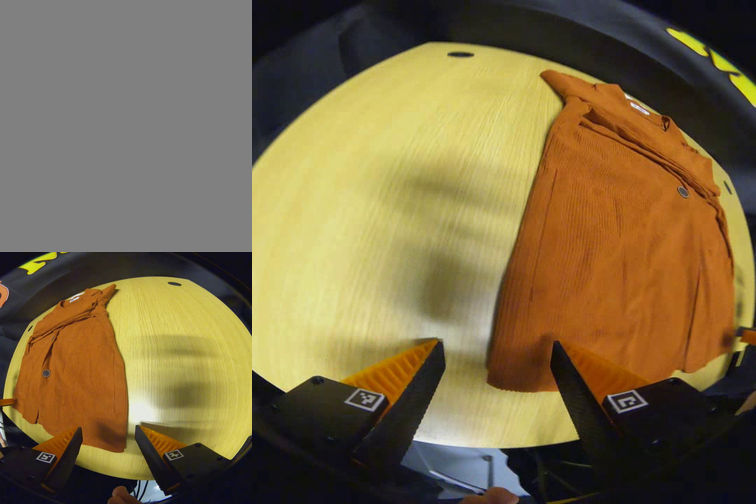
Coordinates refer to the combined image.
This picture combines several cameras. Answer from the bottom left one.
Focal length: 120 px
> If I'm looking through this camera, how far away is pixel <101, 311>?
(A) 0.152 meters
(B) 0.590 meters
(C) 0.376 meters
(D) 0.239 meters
D
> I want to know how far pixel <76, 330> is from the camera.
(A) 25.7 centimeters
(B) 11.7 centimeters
A
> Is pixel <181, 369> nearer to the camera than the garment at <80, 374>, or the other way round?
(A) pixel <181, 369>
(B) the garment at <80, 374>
A
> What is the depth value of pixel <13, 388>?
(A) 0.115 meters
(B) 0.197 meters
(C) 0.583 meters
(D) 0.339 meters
D
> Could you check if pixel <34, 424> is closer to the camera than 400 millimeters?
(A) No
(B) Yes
B
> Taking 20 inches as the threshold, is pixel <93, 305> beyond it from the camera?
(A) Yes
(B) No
B
